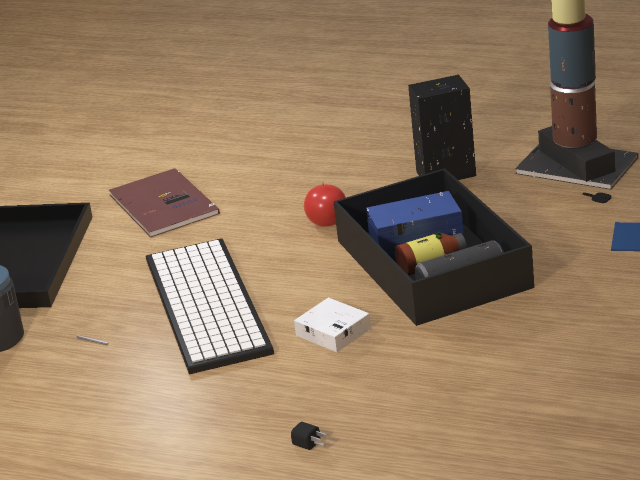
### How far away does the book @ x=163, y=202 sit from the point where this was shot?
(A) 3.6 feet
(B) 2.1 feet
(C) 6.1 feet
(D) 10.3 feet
(D)

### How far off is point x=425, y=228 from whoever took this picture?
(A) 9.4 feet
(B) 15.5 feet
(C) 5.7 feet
(A)

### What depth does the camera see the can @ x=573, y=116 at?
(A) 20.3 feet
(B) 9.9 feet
(B)

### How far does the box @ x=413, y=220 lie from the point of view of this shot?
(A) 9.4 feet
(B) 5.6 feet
(A)

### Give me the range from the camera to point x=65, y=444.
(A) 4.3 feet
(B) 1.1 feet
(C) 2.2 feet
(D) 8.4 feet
(D)

